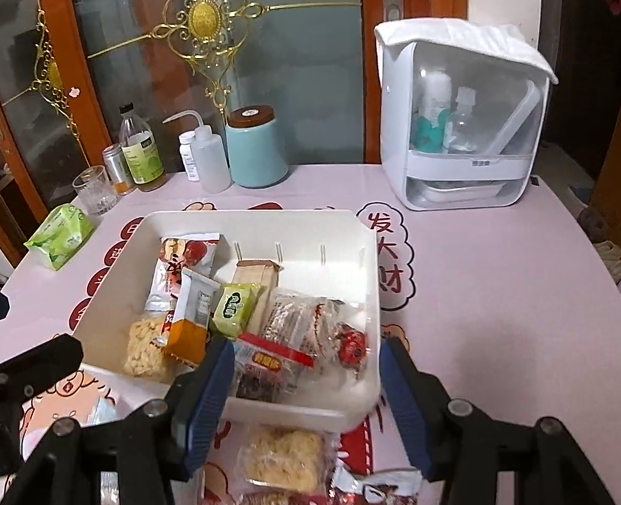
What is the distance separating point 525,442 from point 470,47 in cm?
45.3

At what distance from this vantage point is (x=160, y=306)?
1.284 feet

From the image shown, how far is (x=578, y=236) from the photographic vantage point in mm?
448

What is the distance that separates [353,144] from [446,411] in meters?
0.648

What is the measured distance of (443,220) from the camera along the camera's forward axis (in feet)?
1.636

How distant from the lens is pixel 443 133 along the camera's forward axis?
44.7 cm

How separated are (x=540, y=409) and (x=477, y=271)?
0.211m

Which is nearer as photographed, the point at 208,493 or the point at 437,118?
the point at 208,493

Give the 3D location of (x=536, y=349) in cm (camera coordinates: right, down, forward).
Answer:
(27.4, 11.6, 31.7)

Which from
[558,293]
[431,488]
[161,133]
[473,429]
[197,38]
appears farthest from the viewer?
[161,133]

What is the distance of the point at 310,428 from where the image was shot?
0.853 feet

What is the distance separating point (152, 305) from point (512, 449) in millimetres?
423

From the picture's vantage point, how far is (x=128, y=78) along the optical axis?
560 millimetres

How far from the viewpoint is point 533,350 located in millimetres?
316

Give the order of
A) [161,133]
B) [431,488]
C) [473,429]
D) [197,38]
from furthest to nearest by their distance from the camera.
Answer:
[161,133], [197,38], [431,488], [473,429]

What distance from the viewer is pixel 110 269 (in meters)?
0.342

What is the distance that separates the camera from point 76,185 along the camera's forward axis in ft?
1.853

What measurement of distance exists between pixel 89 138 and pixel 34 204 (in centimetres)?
47.1

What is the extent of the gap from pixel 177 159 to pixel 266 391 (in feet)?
1.978

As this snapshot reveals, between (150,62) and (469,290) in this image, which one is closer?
(469,290)

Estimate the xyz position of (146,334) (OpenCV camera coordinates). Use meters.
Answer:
(-0.190, 0.095, 0.338)

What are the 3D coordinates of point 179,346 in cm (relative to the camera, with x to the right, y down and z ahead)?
(-13.0, 9.3, 30.0)
